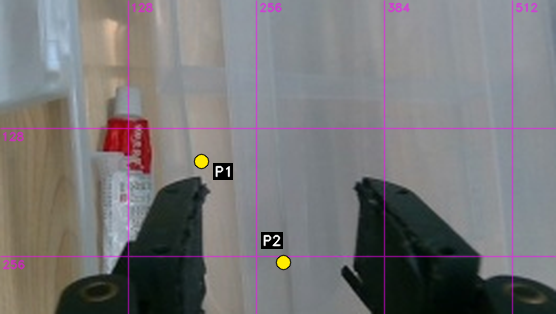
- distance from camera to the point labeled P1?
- 27.7 cm
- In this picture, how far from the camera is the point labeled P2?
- 27.8 cm
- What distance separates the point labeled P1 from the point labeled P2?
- 8.0 cm
